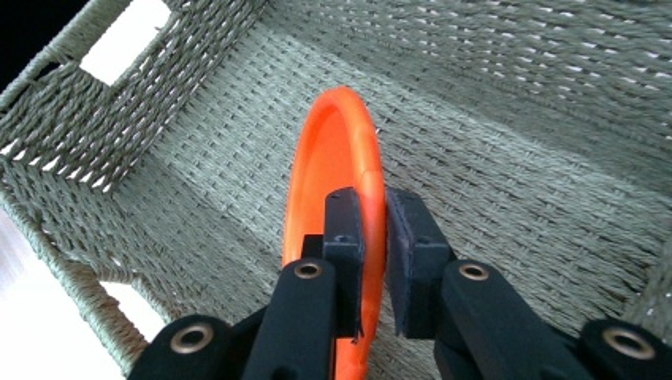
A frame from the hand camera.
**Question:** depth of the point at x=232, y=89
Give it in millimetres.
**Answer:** 330

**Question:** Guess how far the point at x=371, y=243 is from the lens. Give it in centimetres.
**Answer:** 9.2

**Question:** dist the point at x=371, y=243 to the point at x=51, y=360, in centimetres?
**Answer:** 35.0

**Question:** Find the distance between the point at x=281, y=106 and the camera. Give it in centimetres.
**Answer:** 30.7

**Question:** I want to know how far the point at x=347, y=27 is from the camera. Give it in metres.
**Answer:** 0.307

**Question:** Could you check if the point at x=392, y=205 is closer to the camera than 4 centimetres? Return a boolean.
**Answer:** False

